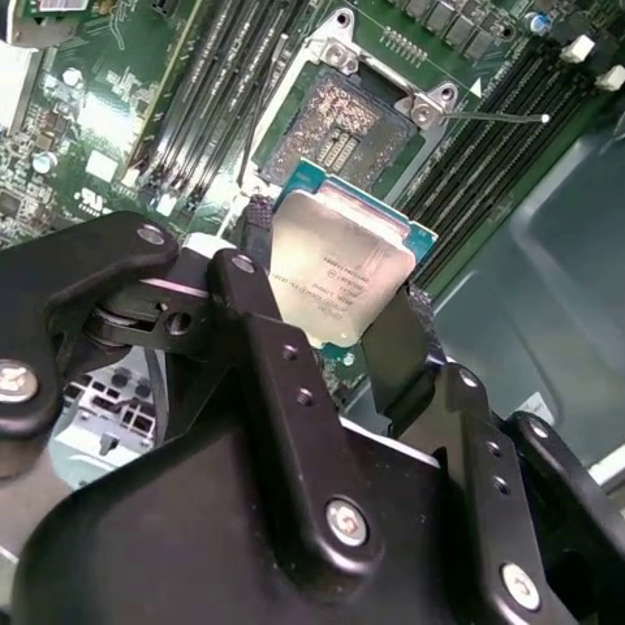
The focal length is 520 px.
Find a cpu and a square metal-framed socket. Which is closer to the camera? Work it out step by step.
Cpu: pixel (339, 267), depth: about 14.8 cm
Square metal-framed socket: pixel (349, 117), depth: about 23.5 cm
Depths: 14.8 < 23.5
Closer to the camera: cpu
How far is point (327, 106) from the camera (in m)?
0.233
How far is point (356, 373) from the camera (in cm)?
31.4
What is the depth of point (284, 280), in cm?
15.0
